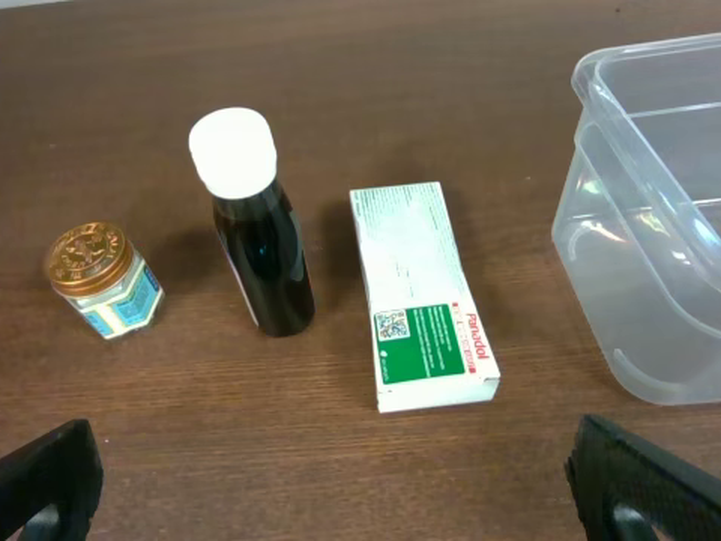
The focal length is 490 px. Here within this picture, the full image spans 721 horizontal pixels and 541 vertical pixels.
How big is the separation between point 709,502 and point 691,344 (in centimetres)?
14.2

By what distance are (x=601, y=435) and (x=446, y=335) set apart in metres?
0.12

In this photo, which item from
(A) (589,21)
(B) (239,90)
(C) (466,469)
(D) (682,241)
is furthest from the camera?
(A) (589,21)

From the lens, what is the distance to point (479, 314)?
25.1cm

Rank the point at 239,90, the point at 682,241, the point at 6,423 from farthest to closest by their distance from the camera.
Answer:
the point at 239,90 → the point at 6,423 → the point at 682,241

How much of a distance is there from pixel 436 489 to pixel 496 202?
0.17 metres

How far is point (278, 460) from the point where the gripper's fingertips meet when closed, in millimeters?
130

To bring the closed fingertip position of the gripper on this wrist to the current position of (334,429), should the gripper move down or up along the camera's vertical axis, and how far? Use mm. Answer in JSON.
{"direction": "down", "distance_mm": 37}

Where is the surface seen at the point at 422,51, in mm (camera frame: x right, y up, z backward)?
(52, 183, -411)

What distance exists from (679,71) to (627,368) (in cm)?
13.7

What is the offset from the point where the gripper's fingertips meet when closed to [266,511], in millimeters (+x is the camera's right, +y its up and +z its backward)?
(-34, -66, -103)

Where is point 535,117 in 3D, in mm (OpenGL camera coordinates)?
(122, 107, -346)

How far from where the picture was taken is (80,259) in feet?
0.73

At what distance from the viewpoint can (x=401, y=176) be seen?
0.32 metres

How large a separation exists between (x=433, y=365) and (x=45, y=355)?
203mm

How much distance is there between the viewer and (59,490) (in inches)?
3.14

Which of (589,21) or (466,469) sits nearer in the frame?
(466,469)

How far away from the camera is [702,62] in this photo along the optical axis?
22.4cm

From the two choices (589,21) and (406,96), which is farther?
(589,21)

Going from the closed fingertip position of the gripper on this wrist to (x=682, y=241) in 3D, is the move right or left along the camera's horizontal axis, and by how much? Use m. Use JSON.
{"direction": "right", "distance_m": 0.109}

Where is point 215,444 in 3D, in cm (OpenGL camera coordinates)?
(-6.6, -7.8, -21.7)

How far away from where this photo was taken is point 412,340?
210 millimetres

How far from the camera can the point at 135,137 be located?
0.36 meters

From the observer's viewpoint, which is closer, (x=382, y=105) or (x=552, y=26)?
(x=382, y=105)

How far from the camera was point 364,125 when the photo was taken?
35.3 cm

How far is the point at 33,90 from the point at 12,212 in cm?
16.3

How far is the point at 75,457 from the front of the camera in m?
0.08
